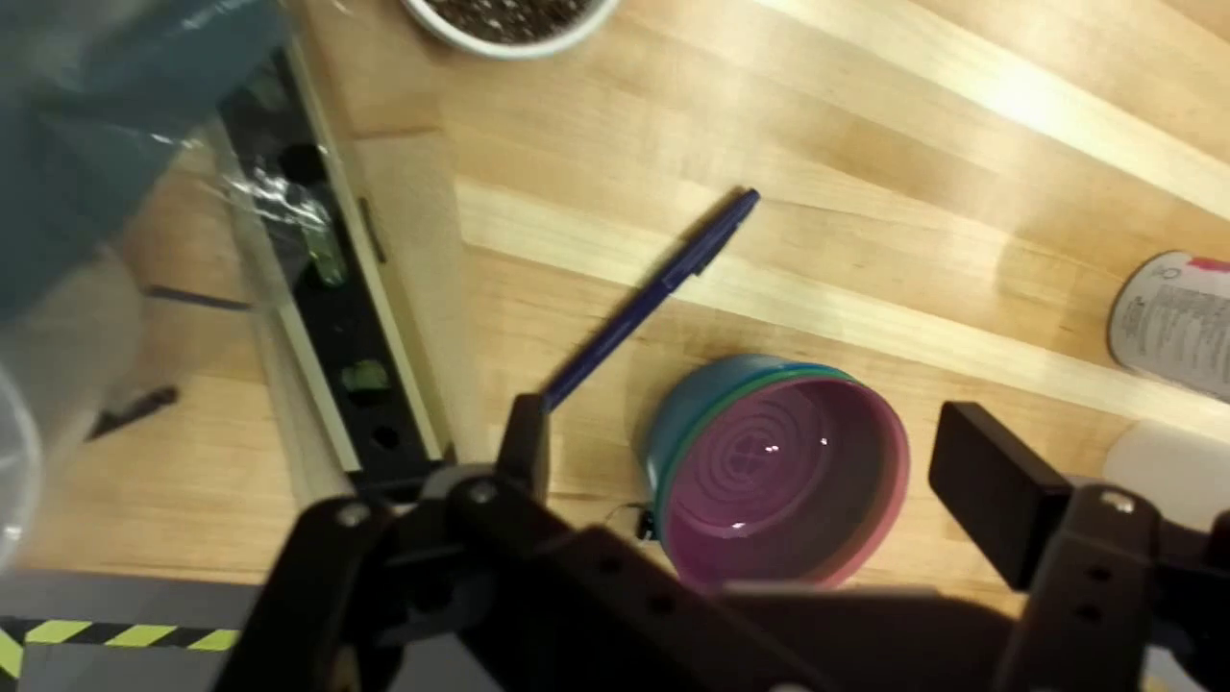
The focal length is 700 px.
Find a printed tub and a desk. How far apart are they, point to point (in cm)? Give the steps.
Printed tub: pixel (1177, 322), depth ≈ 38.7 cm
Desk: pixel (922, 193), depth ≈ 35.6 cm
Gap across the image ≈ 16.6 cm
Depth gap = 38.7 − 35.6 = 3.1 cm
Straight-line distance = √(gap across the image² + depth gap²) = √(16.6² + 3.1²) = 16.9 cm
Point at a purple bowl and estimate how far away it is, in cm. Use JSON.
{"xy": [759, 471], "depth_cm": 36.6}
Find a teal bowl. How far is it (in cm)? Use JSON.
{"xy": [687, 408], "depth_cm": 32.2}
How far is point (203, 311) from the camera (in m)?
0.282
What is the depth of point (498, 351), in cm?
32.1
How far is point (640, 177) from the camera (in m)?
0.313
